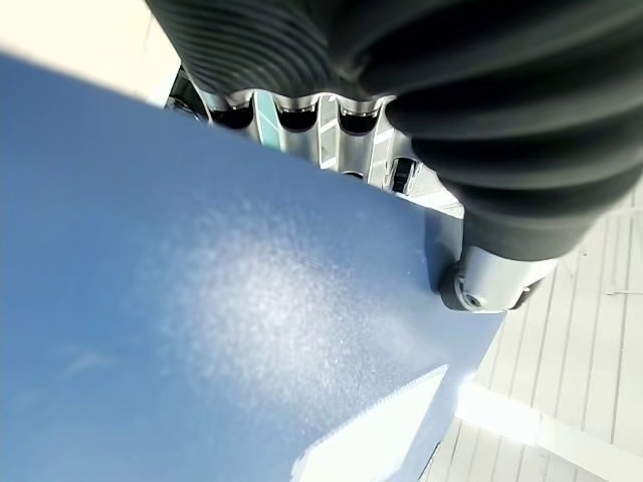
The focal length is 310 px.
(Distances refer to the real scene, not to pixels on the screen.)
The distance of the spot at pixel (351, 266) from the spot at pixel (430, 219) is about 3 cm.
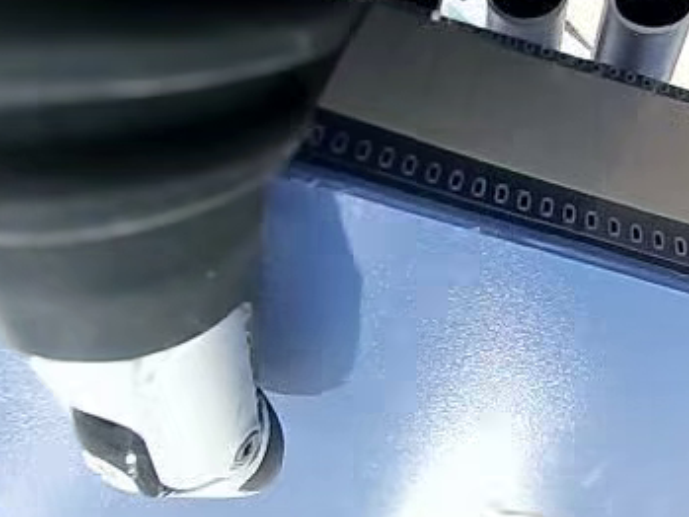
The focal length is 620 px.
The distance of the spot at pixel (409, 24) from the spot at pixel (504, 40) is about 2 cm.
